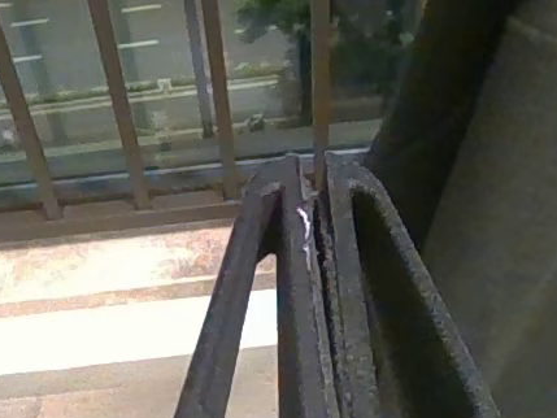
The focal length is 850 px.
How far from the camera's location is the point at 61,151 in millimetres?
1139

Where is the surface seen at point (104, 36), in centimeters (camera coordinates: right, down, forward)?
(-20.5, -20.5, 100.1)

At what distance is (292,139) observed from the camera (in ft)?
3.85

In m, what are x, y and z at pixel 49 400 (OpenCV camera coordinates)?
(-0.367, 0.308, 1.352)

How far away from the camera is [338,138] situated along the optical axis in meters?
1.19

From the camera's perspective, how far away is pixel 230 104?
1107 mm

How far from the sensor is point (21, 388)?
4.388 ft

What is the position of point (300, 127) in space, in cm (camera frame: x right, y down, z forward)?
(3.1, -11.2, 116.2)

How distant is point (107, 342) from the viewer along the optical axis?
1286 mm

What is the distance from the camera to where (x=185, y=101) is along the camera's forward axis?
3.619 ft

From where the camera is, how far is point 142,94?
108.3 cm

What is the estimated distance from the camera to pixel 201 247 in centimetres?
120.3
